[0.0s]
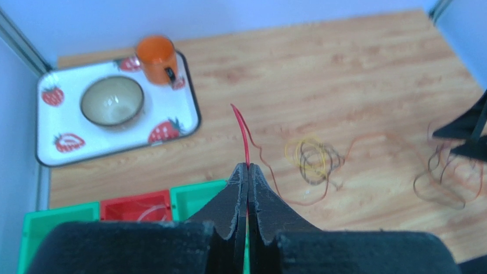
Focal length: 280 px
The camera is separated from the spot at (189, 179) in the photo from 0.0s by 60.6 centimeters.
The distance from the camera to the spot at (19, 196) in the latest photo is 58.0 centimeters.
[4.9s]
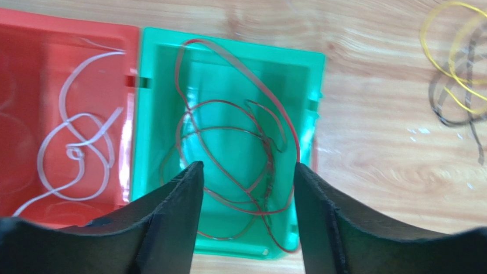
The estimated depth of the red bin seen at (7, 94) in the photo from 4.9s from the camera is 22.8 centimeters.
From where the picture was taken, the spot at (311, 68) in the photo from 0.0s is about 76.1 centimeters away.
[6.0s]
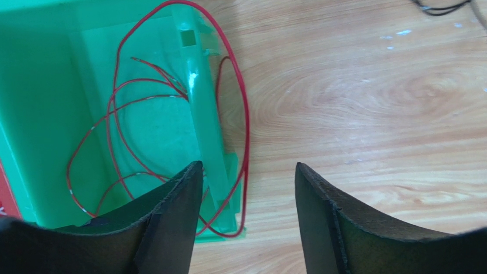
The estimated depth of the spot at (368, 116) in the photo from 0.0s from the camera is 70.0 centimeters.
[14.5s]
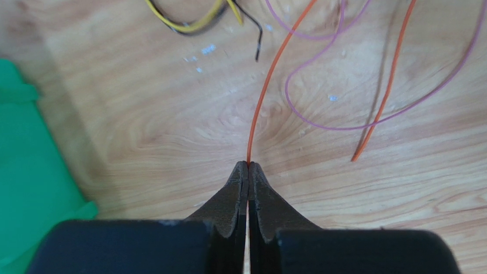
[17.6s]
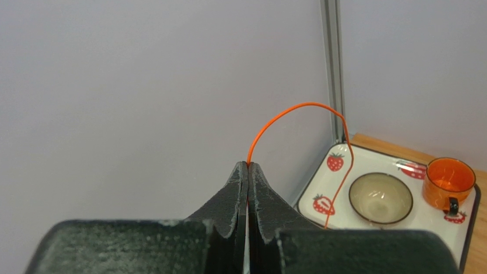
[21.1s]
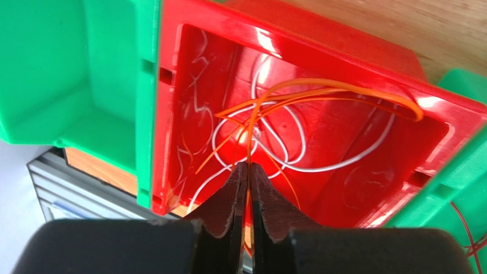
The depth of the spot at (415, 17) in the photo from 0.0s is 87.9 centimeters.
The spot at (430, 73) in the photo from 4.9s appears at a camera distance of 26.7 centimeters.
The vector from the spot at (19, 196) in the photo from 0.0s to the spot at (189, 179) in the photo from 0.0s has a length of 34.3 centimeters.
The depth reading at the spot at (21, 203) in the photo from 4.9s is 24.8 centimeters.
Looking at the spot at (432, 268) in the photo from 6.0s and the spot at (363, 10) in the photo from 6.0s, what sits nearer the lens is the spot at (432, 268) in the photo from 6.0s.
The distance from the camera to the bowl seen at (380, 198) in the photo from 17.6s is 64.7 centimeters.
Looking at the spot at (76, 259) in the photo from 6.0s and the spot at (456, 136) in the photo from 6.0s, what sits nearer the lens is the spot at (76, 259) in the photo from 6.0s.
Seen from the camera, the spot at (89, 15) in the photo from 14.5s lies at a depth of 17.7 centimeters.
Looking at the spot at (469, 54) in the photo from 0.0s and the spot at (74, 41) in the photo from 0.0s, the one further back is the spot at (469, 54) in the photo from 0.0s.
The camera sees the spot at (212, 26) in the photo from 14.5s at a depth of 16.5 centimeters.
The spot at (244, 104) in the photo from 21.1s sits 19.7 centimeters from the camera.
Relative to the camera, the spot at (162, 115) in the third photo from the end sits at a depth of 18.5 centimeters.
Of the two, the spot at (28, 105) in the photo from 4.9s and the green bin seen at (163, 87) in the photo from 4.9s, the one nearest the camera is the green bin seen at (163, 87) in the photo from 4.9s.
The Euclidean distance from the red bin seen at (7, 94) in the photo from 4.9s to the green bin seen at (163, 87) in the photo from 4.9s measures 13.1 centimeters.
